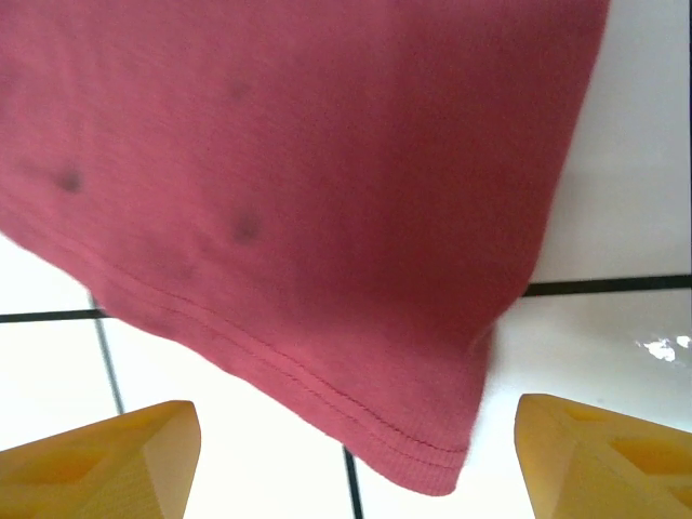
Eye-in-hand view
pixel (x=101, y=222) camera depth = 0.160 metres
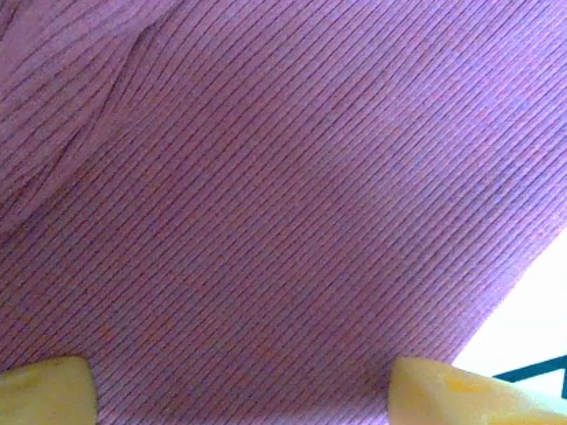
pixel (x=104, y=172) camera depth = 0.080 metres
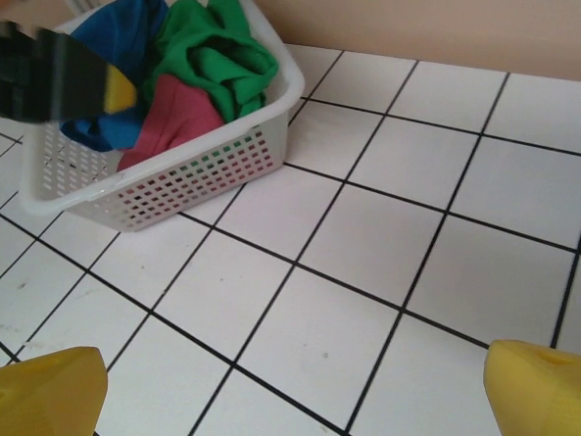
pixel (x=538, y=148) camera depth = 0.359 metres
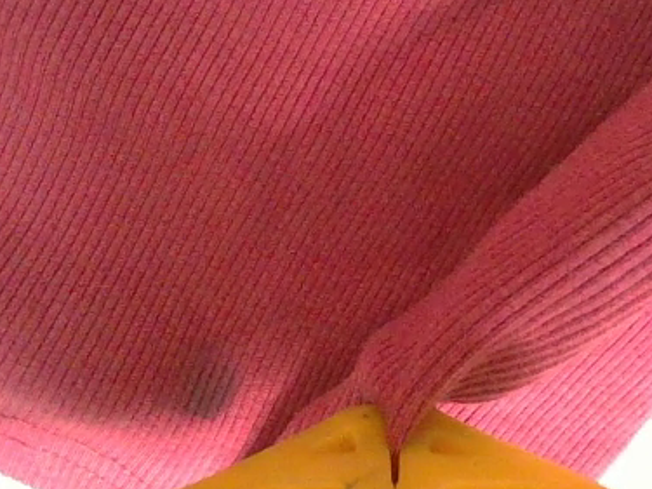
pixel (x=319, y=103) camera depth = 0.101 metres
